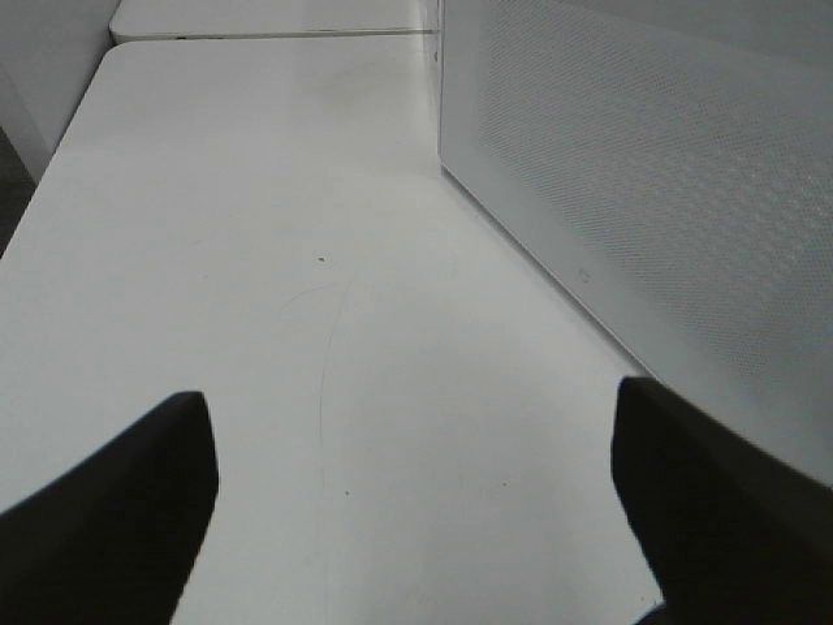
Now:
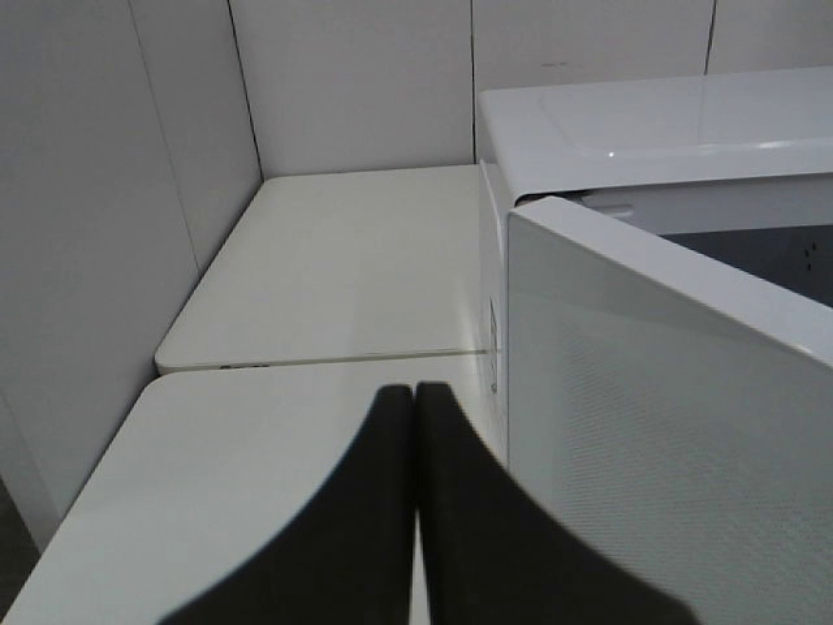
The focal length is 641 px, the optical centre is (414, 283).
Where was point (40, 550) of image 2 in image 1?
[36, 180]
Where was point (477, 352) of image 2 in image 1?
[424, 32]
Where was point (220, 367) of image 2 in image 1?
[176, 38]
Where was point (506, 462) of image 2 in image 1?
[439, 100]
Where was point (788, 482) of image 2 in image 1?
[634, 48]
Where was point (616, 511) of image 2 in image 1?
[518, 116]
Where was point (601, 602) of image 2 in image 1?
on the gripper
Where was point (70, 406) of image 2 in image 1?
[41, 54]
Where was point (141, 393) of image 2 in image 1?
[102, 59]
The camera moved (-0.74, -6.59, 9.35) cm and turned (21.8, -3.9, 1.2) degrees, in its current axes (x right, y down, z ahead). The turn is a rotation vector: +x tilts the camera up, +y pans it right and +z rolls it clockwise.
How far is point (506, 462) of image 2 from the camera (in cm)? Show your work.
In image 1: (439, 100)
Lens distortion: small
With the camera's turn undone = (439, 100) rotated by (-21.8, 3.9, -1.2) degrees = (481, 348)
Disparity in y = 348 - 462 = -114 px
Pixels from centre = 348 - 283 = 65 px
Depth = (focal length * move down - pixels from centre * move ahead) / disparity = (641 * (-6.59) - 65 * 9.35) / (-114) = (-4224.19 - 607.75) / (-114) = -4831.94 / (-114) = 42.4 cm
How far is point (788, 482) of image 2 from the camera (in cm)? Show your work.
In image 1: (634, 48)
Lens distortion: small
With the camera's turn undone = (634, 48) rotated by (-21.8, 3.9, -1.2) degrees = (666, 294)
Disparity in y = 294 - 482 = -188 px
Pixels from centre = 294 - 283 = 11 px
Depth = (focal length * move down - pixels from centre * move ahead) / disparity = (641 * (-6.59) - 11 * 9.35) / (-188) = (-4224.19 - 102.85) / (-188) = -4327.04 / (-188) = 23.0 cm
